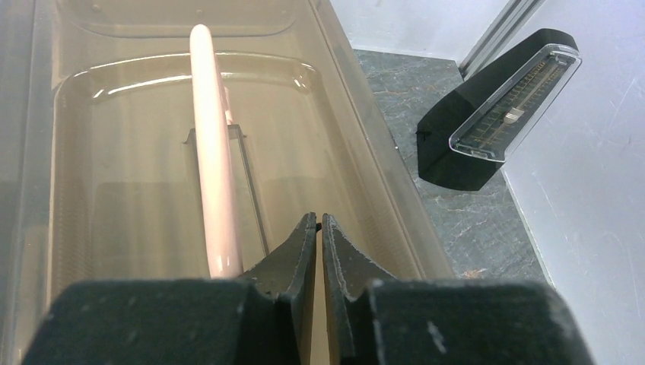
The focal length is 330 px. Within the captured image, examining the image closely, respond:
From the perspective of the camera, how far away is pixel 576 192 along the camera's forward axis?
423mm

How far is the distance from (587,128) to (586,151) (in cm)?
2.9

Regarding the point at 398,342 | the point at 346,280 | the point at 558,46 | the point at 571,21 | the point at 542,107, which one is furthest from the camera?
the point at 571,21

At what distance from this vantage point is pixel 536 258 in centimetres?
41.4

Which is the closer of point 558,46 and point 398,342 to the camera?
point 398,342

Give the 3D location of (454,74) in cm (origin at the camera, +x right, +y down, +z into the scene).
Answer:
(22.2, -18.2, 54.2)

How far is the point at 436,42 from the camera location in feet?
1.755

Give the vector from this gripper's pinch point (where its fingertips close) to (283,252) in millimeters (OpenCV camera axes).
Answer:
(-10, 3, -52)

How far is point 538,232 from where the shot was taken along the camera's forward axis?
1.550 ft

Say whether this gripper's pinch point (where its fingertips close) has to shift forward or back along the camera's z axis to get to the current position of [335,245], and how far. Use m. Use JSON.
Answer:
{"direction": "back", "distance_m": 0.046}

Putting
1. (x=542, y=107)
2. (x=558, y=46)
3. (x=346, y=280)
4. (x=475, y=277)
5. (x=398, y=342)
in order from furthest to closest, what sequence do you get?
(x=475, y=277)
(x=542, y=107)
(x=558, y=46)
(x=346, y=280)
(x=398, y=342)

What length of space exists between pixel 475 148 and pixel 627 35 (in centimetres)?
20.9

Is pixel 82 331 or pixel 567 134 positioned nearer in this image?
pixel 82 331

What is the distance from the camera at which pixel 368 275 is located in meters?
0.080

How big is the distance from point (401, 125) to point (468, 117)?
0.364 ft

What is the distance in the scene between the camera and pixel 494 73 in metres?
0.343

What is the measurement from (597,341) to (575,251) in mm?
108

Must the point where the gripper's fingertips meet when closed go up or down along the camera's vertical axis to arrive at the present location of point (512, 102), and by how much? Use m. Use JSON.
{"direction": "up", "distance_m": 0.100}

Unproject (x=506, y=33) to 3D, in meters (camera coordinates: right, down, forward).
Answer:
(0.289, -0.235, 0.507)

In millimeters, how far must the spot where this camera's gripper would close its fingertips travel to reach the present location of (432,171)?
305

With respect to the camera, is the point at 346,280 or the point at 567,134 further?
the point at 567,134

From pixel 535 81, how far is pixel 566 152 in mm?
182

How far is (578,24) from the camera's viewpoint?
1.366 ft

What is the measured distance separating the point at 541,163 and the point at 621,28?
0.178 metres

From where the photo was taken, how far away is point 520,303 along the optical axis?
32 millimetres

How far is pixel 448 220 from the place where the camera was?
0.410 m

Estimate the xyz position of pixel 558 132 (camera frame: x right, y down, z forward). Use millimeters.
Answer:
(324, -70, 444)
